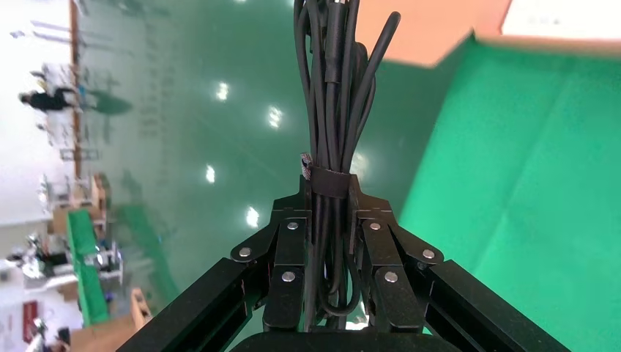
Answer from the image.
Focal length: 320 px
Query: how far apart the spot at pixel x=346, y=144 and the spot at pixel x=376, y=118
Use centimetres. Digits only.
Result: 33.9
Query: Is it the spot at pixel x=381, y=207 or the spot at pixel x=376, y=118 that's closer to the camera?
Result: spot at pixel x=381, y=207
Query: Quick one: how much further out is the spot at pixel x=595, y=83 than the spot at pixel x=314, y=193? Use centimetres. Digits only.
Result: 14.2
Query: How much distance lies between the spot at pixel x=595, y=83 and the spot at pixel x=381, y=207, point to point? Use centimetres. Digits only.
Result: 29.9
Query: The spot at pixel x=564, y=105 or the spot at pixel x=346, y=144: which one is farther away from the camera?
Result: spot at pixel x=564, y=105
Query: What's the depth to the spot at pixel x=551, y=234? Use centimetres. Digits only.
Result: 32.9
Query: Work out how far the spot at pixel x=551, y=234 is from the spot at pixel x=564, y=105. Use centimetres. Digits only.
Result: 13.2
